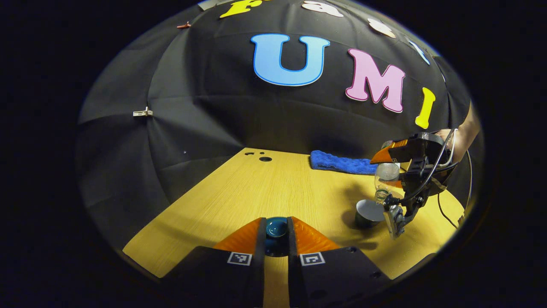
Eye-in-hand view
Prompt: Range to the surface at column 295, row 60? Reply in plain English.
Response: The distance between the camera and the surface at column 295, row 60 comes out to 41.7cm.

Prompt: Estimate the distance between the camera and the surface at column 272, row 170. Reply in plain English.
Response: Seen from the camera, the surface at column 272, row 170 lies at a depth of 47.6cm.

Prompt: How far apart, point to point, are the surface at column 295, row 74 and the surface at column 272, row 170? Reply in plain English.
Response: The vector from the surface at column 295, row 74 to the surface at column 272, row 170 has a length of 44.2cm.

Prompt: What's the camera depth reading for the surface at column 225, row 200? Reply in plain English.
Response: Seen from the camera, the surface at column 225, row 200 lies at a depth of 28.6cm.

